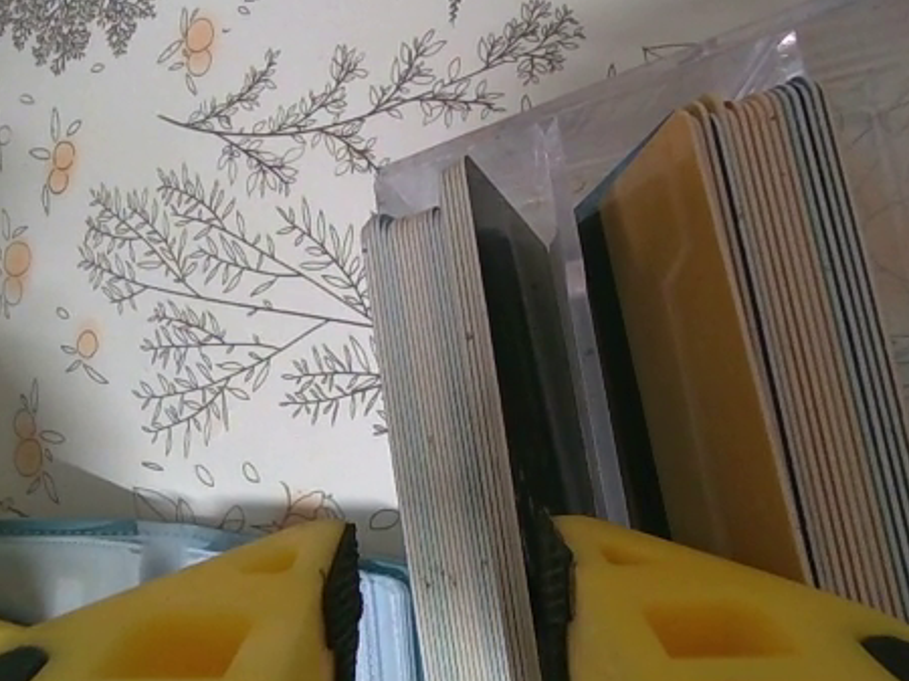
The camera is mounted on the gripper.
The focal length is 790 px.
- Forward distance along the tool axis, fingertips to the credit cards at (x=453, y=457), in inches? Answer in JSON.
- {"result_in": 0.4}
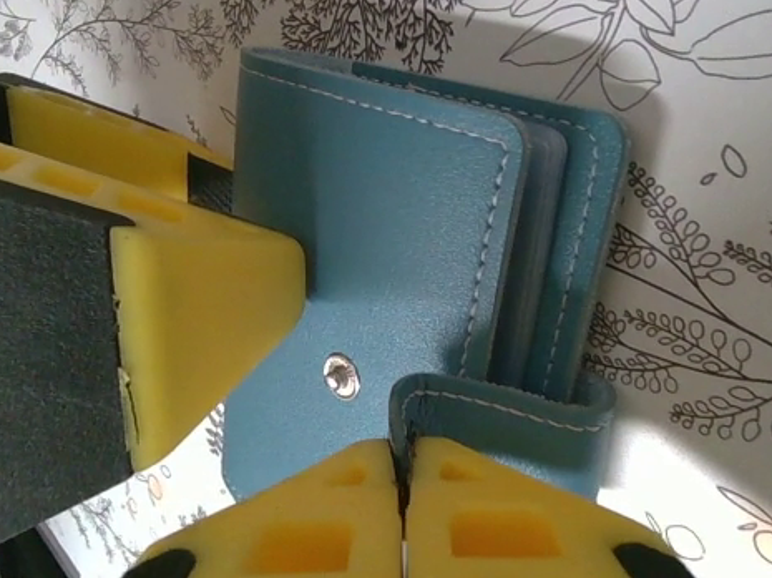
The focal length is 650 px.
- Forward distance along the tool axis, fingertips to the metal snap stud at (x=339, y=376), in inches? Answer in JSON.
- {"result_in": 1.1}
